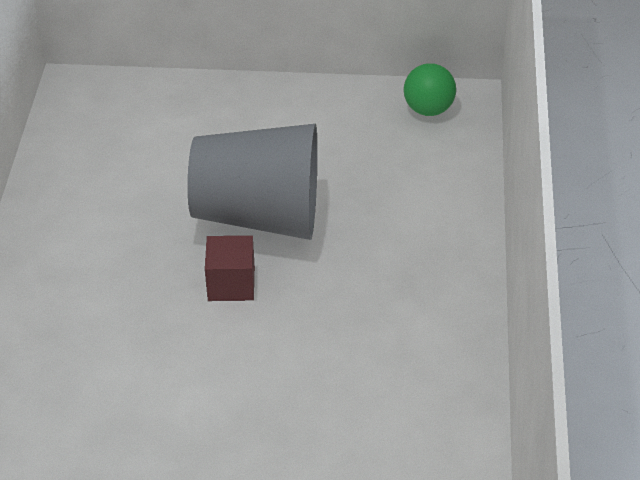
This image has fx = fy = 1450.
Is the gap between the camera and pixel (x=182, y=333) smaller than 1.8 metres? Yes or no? yes
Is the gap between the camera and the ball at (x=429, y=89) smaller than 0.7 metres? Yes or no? no
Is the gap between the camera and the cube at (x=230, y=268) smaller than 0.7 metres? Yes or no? no
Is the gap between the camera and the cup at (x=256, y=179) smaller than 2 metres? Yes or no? yes
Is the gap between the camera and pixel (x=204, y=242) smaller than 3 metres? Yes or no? yes
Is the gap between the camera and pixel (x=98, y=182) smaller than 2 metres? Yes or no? yes
